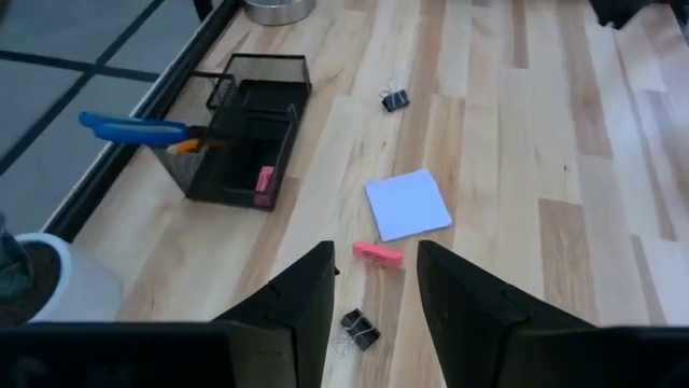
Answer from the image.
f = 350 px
Which side of the blue-handled scissors, right or left, should a spoon go if it must sit between the blue-handled scissors and the black binder clip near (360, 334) in the picture?
Right.
Starting your eye at the black binder clip in the image and moving it to the blue-handled scissors, does your gaze move right or left?
Left.
Cropping away the upper part of the picture bit by bit, which of the blue-handled scissors or the black binder clip is the last to remain?
The black binder clip.
If the photo is revealed on screen with an upward wipe, which of the blue-handled scissors or the black binder clip shows up first?
The black binder clip.
If the gripper is at the image centre, which way, right or left, must it move in the image to reach the organizer near (207, 174)?
Left.
